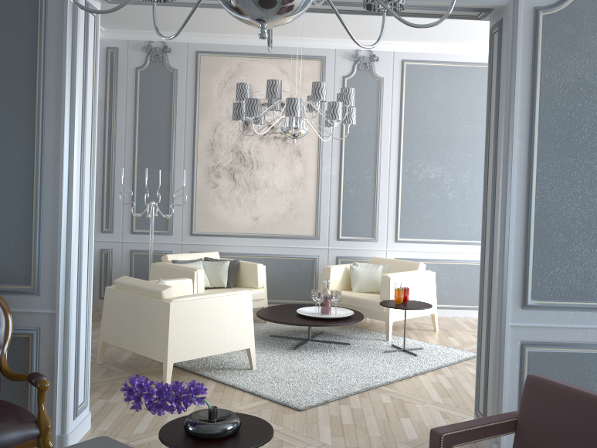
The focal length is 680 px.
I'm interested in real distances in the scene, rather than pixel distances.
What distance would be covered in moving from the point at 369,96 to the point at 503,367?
406cm

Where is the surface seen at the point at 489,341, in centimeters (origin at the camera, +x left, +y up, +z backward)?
(-94, -58, -335)

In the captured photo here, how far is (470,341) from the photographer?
5.87 metres

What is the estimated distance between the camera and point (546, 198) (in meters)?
3.23

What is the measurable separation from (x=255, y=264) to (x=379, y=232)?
139 centimetres

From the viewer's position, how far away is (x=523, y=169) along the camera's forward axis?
322 centimetres

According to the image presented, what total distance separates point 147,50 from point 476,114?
11.0 feet

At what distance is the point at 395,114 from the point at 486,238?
357 centimetres

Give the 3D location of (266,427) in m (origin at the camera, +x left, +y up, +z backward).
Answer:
(0.12, -0.75, -2.58)

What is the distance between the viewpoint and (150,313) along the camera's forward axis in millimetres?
4440

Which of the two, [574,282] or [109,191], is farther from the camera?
[109,191]

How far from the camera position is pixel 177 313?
4.33m

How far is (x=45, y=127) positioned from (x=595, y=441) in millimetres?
2645

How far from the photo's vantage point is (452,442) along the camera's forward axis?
2380mm

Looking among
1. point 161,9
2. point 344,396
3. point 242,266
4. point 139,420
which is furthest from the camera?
point 242,266

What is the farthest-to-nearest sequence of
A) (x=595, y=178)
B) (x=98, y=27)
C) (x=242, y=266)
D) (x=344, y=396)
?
(x=242, y=266), (x=344, y=396), (x=98, y=27), (x=595, y=178)

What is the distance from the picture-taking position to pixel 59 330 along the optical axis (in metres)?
3.28

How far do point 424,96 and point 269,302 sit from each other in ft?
8.52

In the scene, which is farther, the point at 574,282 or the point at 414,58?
the point at 414,58

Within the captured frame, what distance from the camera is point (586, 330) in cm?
326

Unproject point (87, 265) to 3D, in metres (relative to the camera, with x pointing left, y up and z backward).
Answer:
(1.06, -0.21, -3.50)

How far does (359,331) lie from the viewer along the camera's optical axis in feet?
19.9

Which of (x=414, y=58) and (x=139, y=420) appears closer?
(x=139, y=420)
